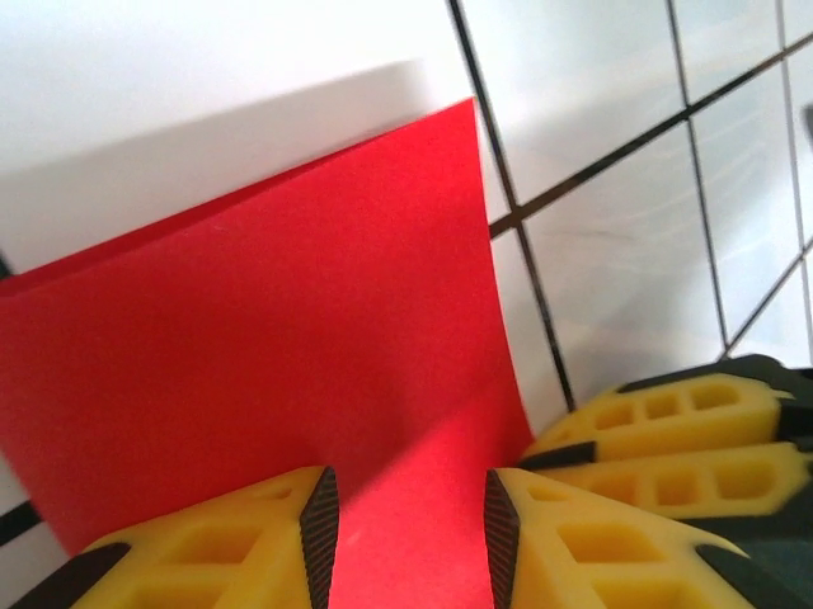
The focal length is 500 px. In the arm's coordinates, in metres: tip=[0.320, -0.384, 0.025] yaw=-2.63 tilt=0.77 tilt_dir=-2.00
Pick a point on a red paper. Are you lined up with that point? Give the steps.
Red paper: at (306, 320)
Where the gripper would land if lowered straight down: (373, 471)
Offset right in the picture ≈ -0.016 m
Offset up in the picture ≈ 0.032 m
Picture right, in the arm's axes = (cos(yaw), sin(yaw)) = (cos(-2.63), sin(-2.63)) = (-0.872, -0.490)
Picture up, in the arm's axes = (-sin(yaw), cos(yaw)) = (0.490, -0.872)
Move = offset right · picture right + offset up · picture up = -0.016 · (-0.872, -0.490) + 0.032 · (0.490, -0.872) = (0.030, -0.020) m
Goal = tip + move = (0.320, -0.384) + (0.030, -0.020) = (0.350, -0.404) m
Distance to move = √(0.030² + (-0.020)²) = 0.036 m
Lined up (within 0.02 m)? 0.036 ≥ 0.02, so no
